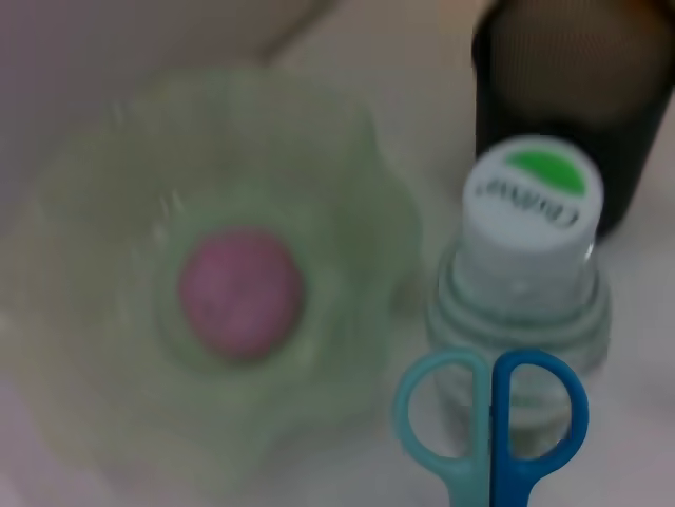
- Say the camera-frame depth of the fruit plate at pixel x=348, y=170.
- Maybe 350 mm.
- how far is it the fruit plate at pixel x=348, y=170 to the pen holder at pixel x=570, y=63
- Roughly 122 mm in a straight line.
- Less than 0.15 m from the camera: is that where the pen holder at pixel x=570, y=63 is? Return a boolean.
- false
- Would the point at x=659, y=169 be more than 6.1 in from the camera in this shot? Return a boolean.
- true
